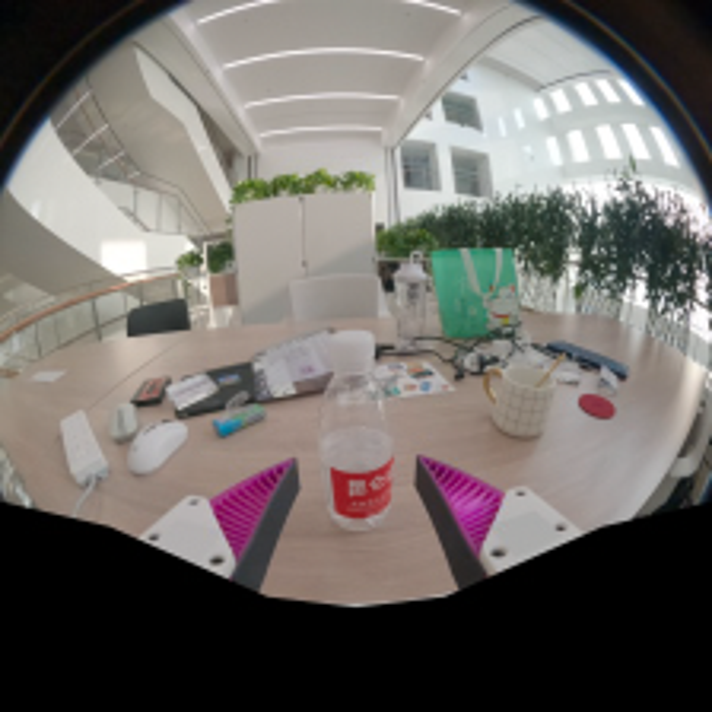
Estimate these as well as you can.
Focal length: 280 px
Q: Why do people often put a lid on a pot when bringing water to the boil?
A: A lid traps heat and steam, so the water boils sooner and uses less energy.
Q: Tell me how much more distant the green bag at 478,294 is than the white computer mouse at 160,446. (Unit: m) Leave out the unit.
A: 0.44
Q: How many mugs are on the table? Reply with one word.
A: One
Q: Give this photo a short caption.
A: Gripper facing a cluttered table
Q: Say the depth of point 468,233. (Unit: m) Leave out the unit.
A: 3.56
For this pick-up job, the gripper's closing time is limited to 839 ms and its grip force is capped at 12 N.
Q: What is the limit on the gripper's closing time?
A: The closing time is limited to 839 ms.
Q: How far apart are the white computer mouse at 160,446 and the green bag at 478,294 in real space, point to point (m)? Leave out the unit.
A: 0.80
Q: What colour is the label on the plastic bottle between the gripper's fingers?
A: Red with white print
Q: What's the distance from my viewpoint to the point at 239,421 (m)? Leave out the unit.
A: 0.37
